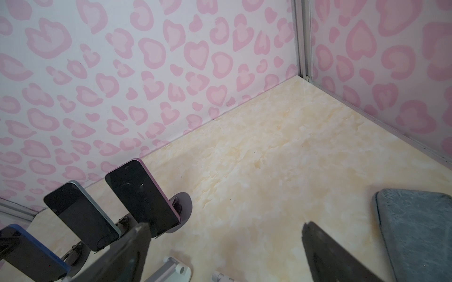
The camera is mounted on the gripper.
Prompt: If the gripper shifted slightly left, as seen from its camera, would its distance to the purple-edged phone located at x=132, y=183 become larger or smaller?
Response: smaller

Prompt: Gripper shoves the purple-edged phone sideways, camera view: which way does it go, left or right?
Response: left

